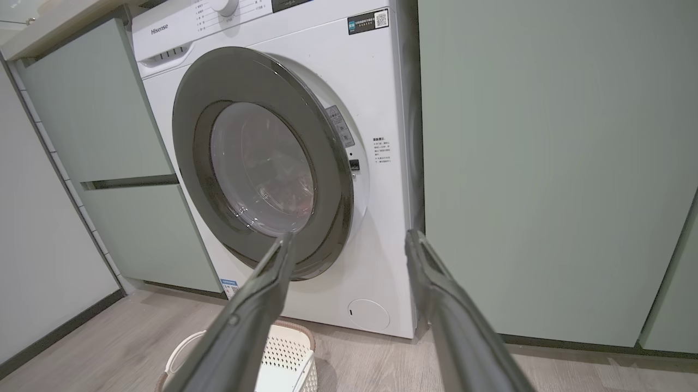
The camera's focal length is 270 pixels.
distance from camera to the point at (238,236)?
The point at (238,236) sits about 69.8 centimetres away.
distance from camera to the point at (464,266)?
The point at (464,266) sits about 55.3 centimetres away.
distance from camera to the point at (522,50)?
The point at (522,50) sits about 38.3 centimetres away.
distance from camera to the point at (170,349)?
The point at (170,349) sits about 81.6 centimetres away.
distance from camera to the point at (295,50)?
The point at (295,50) sits about 47.9 centimetres away.
